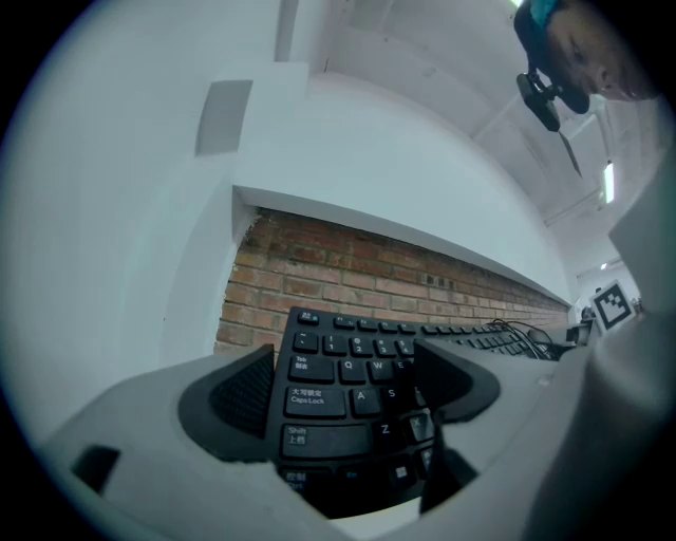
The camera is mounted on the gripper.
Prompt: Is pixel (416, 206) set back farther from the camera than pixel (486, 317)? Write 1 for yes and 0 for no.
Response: 0

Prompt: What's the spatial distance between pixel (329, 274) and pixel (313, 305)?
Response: 11.3cm

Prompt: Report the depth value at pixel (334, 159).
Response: 45.2cm

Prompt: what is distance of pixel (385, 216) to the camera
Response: 45.5cm

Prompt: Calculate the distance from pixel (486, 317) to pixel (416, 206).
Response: 68.9cm

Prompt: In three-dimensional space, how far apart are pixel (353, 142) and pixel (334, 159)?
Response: 12.3cm

